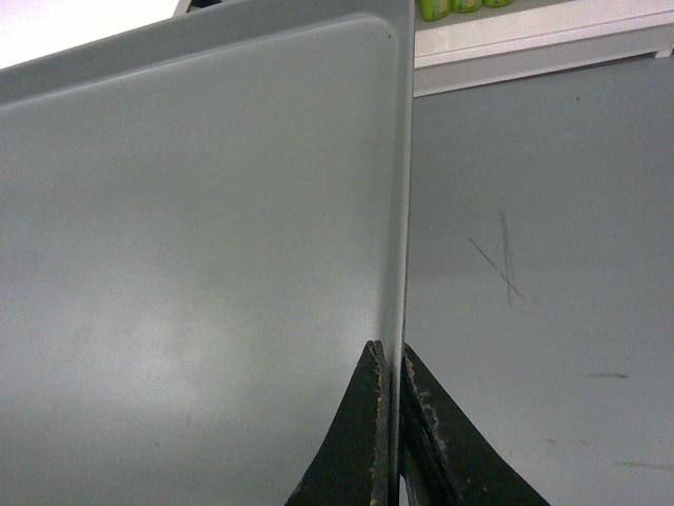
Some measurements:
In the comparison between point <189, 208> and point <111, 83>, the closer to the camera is point <189, 208>.
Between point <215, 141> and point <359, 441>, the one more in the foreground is point <359, 441>.
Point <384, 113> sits 147 millimeters from the camera.
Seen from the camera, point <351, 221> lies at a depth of 130 millimeters.
